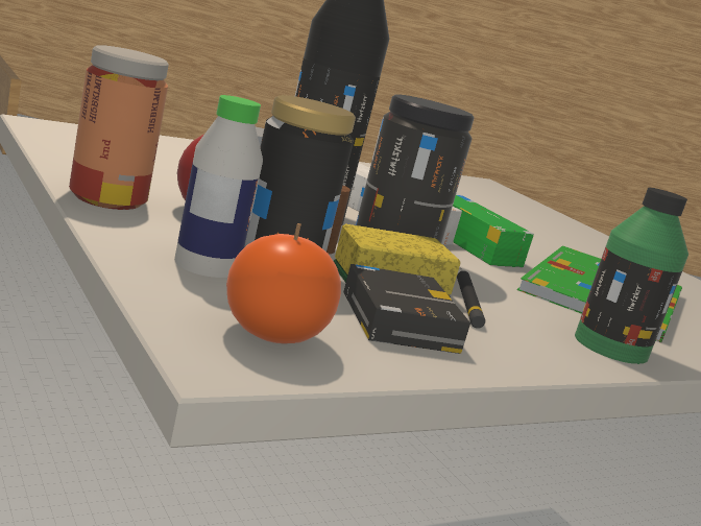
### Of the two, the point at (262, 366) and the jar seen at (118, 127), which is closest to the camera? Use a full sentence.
Between the jar seen at (118, 127) and the point at (262, 366), the nearer to the camera turns out to be the point at (262, 366).

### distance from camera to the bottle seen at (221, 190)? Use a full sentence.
The image puts the bottle seen at (221, 190) at a depth of 24 in.

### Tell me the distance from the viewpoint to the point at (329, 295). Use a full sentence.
From where the picture was taken, the point at (329, 295) is about 20 in away.

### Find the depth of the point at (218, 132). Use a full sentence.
The point at (218, 132) appears at a camera distance of 23 in.

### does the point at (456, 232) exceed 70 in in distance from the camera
no

